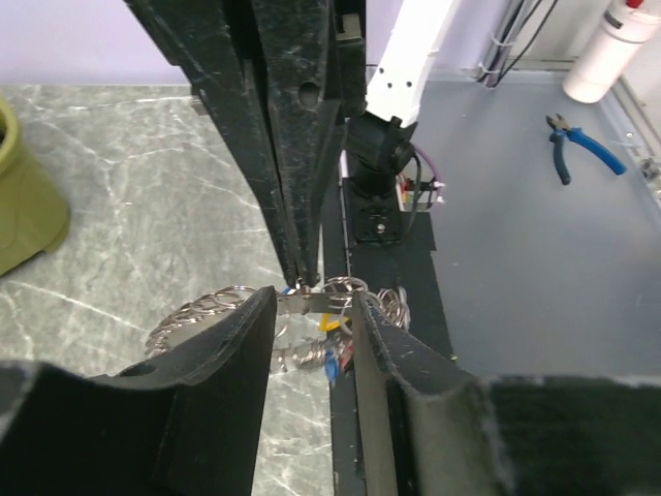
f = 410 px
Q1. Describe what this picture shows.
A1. A wrist camera looks past black gripper fingers at a second black gripper and a bundle of metallic, wire-like strands, with a marbled surface on the left and a plain grey one on the right.

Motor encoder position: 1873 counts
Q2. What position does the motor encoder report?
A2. 1873 counts

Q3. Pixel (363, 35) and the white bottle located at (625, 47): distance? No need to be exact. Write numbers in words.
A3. seventy-three centimetres

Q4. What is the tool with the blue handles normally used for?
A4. Cutting wire

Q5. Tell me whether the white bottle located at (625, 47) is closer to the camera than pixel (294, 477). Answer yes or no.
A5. no

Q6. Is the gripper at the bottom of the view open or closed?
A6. Its black fingers are partly open, with a gap between them.

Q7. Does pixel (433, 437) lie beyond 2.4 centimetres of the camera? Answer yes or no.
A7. yes

